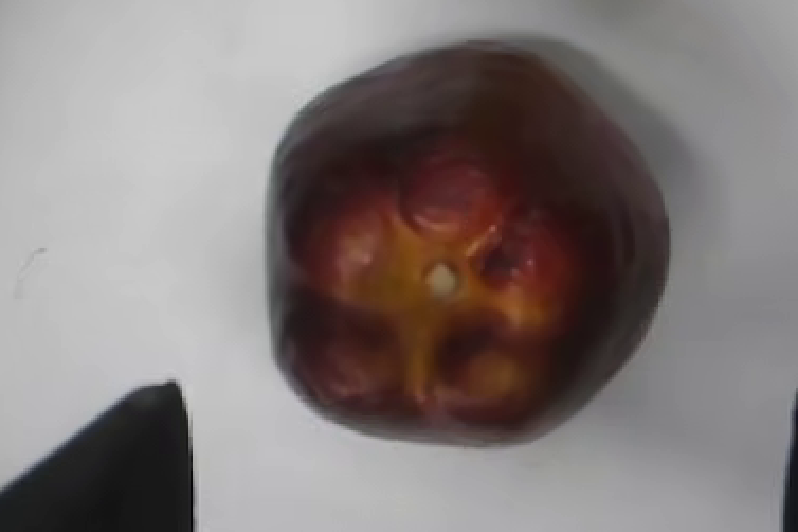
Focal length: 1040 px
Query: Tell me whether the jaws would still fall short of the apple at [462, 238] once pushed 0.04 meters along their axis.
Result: no
